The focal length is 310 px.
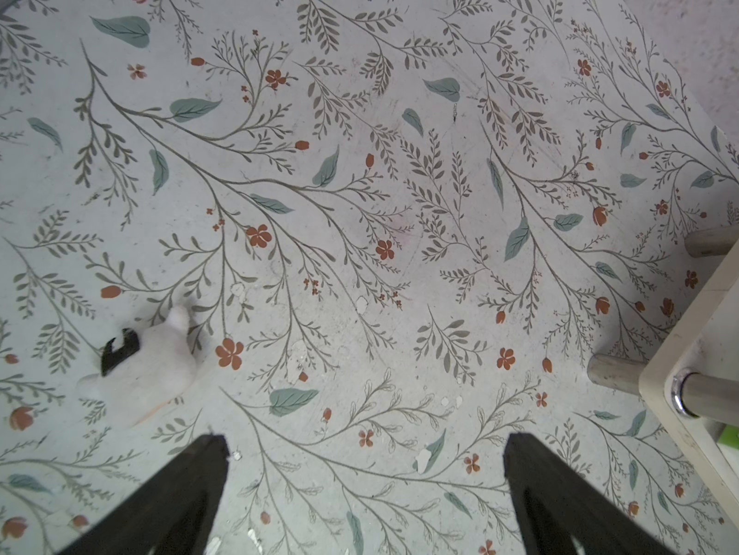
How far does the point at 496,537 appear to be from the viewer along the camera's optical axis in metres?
0.234

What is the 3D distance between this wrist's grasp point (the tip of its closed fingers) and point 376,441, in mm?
137

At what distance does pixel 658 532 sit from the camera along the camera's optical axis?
262 mm

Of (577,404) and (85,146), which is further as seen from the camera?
(577,404)

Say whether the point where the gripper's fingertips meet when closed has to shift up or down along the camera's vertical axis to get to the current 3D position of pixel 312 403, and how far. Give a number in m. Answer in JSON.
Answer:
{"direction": "down", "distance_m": 0.030}

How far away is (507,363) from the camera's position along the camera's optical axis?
9.57 inches

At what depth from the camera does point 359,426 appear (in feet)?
0.715

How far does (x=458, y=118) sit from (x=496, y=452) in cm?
24.6

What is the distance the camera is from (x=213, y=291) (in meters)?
0.204

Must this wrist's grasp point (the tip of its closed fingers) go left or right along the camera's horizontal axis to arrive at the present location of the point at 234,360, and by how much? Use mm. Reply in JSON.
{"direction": "left", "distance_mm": 89}

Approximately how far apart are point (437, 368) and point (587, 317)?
0.141 m

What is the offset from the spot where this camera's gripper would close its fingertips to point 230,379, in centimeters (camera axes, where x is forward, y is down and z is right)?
(10.8, 1.2, -9.2)

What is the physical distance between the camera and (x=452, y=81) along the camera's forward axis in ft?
0.808

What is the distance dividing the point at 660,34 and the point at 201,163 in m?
0.432

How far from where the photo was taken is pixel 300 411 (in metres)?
0.211

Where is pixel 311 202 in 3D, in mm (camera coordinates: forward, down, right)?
(220, -50, -41)

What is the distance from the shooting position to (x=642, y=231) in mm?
276

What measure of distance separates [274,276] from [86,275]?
0.109m

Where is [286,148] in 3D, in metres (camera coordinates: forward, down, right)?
(0.218, -0.085, -0.058)

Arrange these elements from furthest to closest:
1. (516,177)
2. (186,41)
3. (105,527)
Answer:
(516,177) → (186,41) → (105,527)

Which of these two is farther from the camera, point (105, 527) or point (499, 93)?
point (499, 93)

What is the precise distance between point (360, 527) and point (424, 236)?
0.197 metres

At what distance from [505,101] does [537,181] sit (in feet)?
0.220

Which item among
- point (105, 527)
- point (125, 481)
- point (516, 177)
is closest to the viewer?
point (105, 527)

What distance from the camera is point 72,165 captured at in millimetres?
193

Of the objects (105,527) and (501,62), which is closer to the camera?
(105,527)

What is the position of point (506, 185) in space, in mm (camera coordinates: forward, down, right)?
(251, -71, 112)
